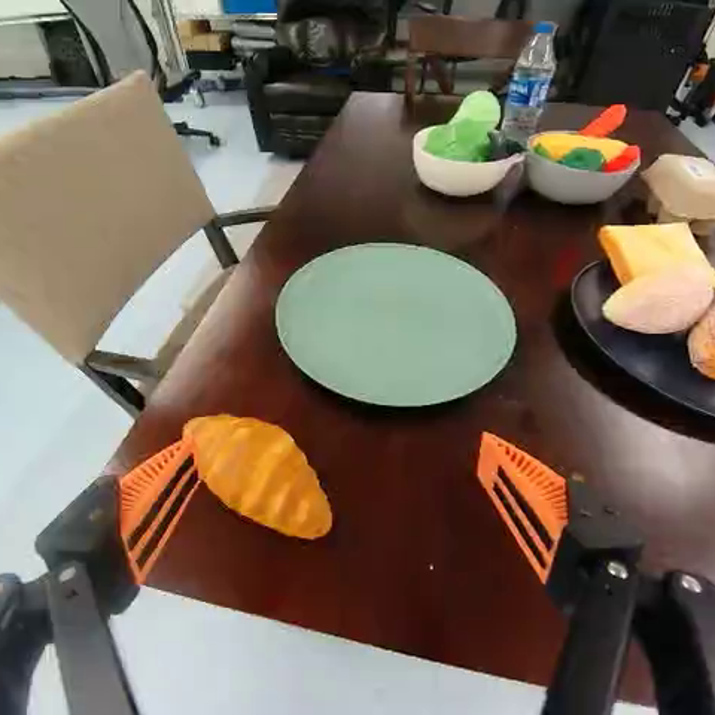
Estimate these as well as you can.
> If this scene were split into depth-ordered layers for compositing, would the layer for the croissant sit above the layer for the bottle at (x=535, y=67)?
yes
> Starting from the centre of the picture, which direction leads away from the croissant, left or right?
right
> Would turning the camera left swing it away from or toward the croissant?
toward
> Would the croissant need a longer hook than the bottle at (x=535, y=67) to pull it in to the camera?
no
